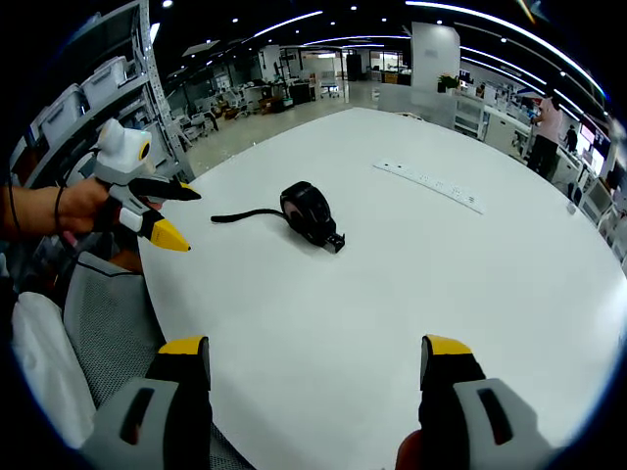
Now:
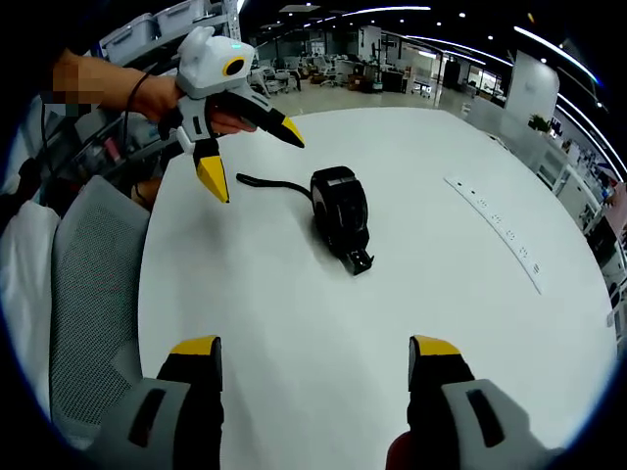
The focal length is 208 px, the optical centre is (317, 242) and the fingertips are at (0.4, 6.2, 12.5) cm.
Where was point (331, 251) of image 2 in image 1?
[312, 243]
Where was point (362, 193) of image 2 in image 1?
[321, 194]
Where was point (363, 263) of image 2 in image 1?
[339, 241]
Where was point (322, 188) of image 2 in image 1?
[294, 200]
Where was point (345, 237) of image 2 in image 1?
[320, 229]
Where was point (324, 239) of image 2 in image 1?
[305, 236]
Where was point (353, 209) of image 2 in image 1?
[319, 206]
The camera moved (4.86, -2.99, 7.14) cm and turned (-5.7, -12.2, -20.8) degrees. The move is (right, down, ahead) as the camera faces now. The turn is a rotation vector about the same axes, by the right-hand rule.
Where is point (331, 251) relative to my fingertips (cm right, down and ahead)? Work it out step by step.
Same point in image 1: (312, 243)
Lens distortion: small
With the camera's turn undone = (312, 243) rotated by (5.7, 12.2, 20.8) degrees = (360, 229)
Shift in x = 360 - 331 = 29 px
Pixels from centre = 360 - 317 = 43 px
Depth = (focal length * move right - pixels from centre * move ahead) / shift = (208 * 4.86 - 43 * 7.14) / 29 = (1010.88 - 307.02) / 29 = 703.86 / 29 = 24.3 cm
Right of the camera = (x - centre x) * depth / focal length = (331 - 317) * 24.3 / 208 = 1.6 cm
Down from the camera = (y - centre y) * depth / focal length = (251 - 242) * 24.3 / 208 = 1.1 cm
Offset = (right, down, depth) - fingertips = (1.6, 1.1, 24.3) - (0.4, 6.2, 12.5) = (1.2, -5.1, 11.8) cm
Between the fingers? no
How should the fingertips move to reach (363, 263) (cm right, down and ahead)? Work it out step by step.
Same point in image 1: (339, 241)
Lens distortion: small
With the camera's turn undone = (339, 241) rotated by (5.7, 12.2, 20.8) degrees = (387, 237)
Shift in y = 237 - 263 = -26 px
Pixels from centre = 237 - 242 = -5 px
Depth = (focal length * move down - pixels from centre * move ahead) / shift = (208 * (-2.99) - (-5) * 7.14) / (-26) = (-621.92 - (-35.7)) / (-26) = -586.22 / (-26) = 22.5 cm
Right of the camera ~ 5.1 cm
Down from the camera ~ 2.4 cm
Offset = (right, down, depth) - fingertips = (5.1, 2.4, 22.5) - (0.4, 6.2, 12.5) = (4.7, -3.8, 10.0) cm
Between the fingers? no
